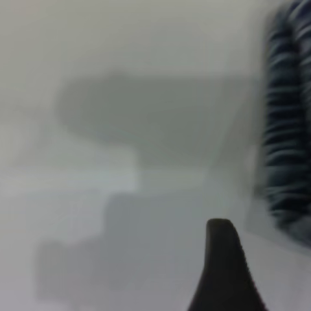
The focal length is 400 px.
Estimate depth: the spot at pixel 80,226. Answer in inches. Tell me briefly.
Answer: The estimated depth of the spot at pixel 80,226 from the camera is 7.9 inches.
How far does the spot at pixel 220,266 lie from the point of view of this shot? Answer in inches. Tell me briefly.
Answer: The distance from the camera to the spot at pixel 220,266 is 3.7 inches.
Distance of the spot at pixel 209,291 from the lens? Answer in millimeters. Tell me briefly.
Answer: The depth of the spot at pixel 209,291 is 85 millimeters.
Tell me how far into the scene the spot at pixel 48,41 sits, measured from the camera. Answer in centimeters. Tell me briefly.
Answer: The spot at pixel 48,41 lies at roughly 19.6 centimeters from the camera.
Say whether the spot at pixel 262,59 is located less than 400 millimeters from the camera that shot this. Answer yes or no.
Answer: Yes
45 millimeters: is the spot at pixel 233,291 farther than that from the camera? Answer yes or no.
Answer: Yes
